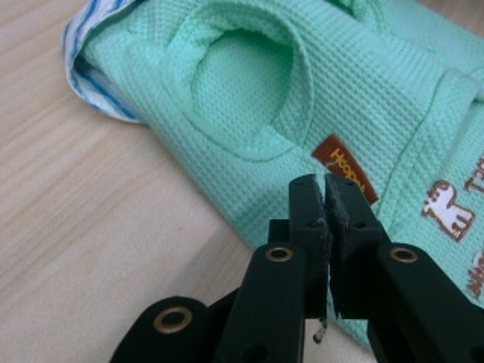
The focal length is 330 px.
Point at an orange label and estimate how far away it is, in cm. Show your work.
Pixel: (345, 167)
Opposite edges: (322, 143), (375, 197)
Size in pixels = √((375 − 322)² + (197 − 143)²) = 76 px
Real size ≈ 2.5 cm
Depth = focal length × real size / size in pixels = 330 × 2.5 / 76 = 10.9 cm
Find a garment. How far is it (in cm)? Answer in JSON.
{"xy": [395, 97], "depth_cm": 10.4}
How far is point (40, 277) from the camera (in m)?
0.111
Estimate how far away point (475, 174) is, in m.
0.126
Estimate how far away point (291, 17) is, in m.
0.111
